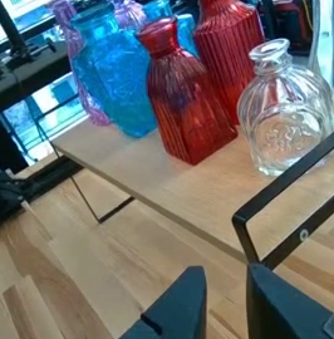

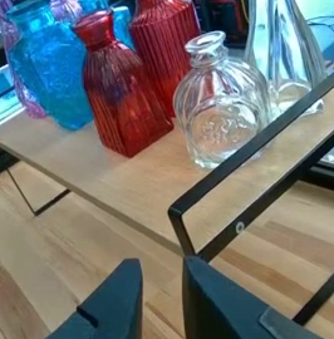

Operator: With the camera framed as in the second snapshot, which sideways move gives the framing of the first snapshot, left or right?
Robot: left
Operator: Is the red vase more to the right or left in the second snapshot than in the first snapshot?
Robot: left
